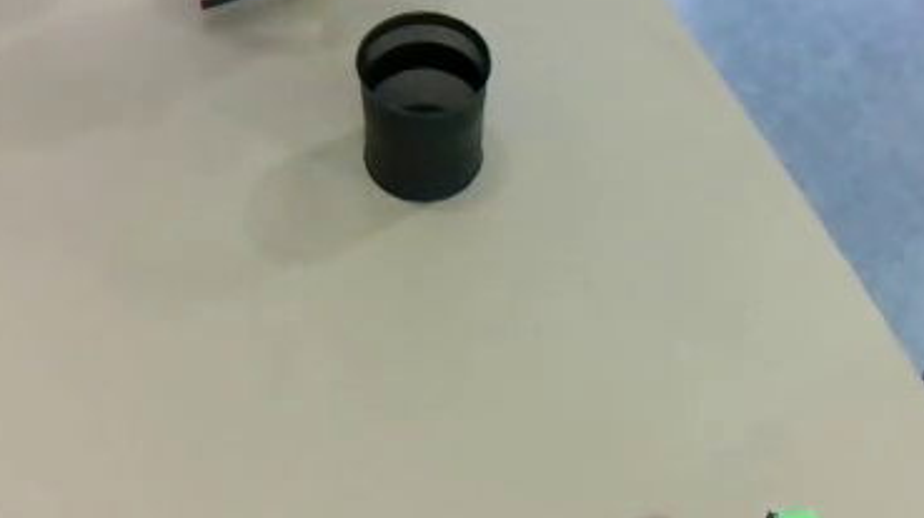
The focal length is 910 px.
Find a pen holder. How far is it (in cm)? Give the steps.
Location: (421, 61)
Edge pixels: (423, 13), (423, 201)
Apparent span = 201 - 13 = 188 px
True span ≈ 12.3 cm
Depth = focal length · true span / apparent span = 910 · 12.3 / 188 = 59.5 cm
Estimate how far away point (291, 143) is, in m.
0.619
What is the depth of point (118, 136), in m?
0.611
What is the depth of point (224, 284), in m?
0.568
